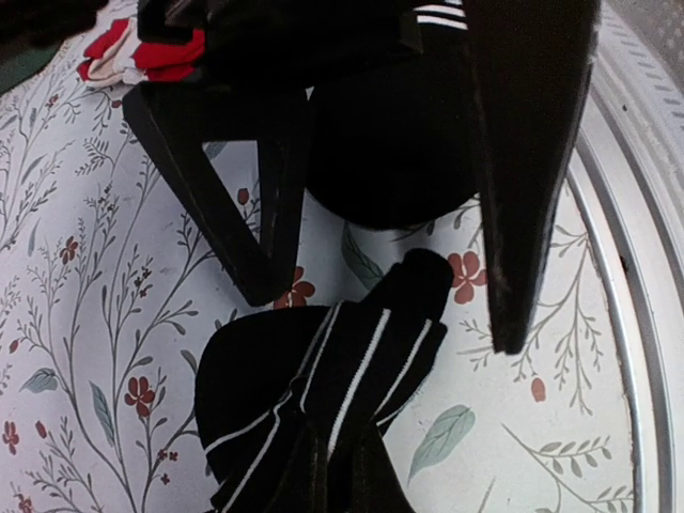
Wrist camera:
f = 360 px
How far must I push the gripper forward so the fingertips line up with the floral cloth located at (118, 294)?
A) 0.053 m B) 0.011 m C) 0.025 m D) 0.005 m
A)
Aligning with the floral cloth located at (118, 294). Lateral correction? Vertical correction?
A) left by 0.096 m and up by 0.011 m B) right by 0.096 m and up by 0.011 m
A)
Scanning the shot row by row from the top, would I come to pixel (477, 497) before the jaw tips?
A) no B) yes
A)
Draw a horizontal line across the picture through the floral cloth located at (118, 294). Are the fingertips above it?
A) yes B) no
B)
